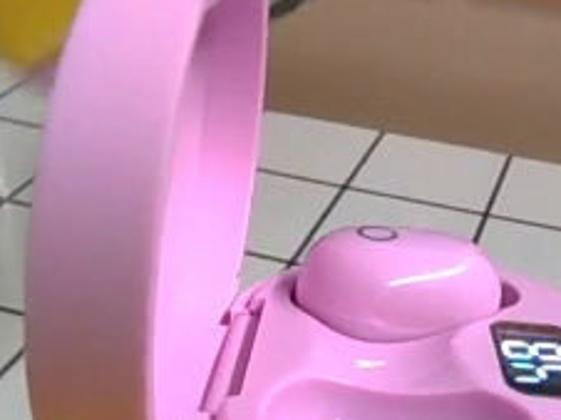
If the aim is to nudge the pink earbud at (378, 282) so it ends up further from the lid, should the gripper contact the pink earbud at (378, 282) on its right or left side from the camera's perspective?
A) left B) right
A) left
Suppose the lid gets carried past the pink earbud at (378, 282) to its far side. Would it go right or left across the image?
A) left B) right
B) right
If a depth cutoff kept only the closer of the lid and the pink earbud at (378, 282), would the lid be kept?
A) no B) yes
B) yes
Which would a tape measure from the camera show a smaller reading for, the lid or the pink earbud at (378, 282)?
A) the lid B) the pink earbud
A) the lid
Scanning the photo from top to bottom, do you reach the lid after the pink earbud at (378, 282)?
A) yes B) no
B) no
